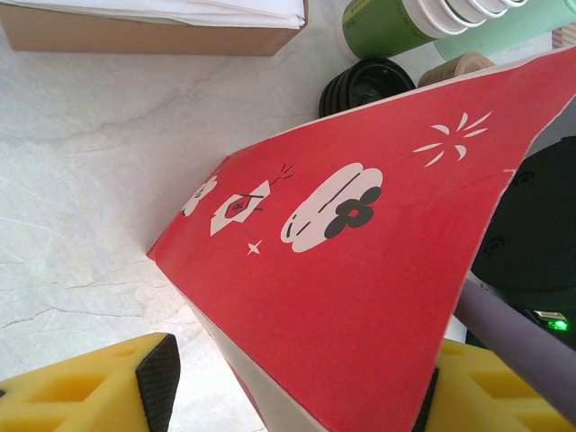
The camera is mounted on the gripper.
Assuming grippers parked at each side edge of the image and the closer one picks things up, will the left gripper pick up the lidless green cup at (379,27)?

no

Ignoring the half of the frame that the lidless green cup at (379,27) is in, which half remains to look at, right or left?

left

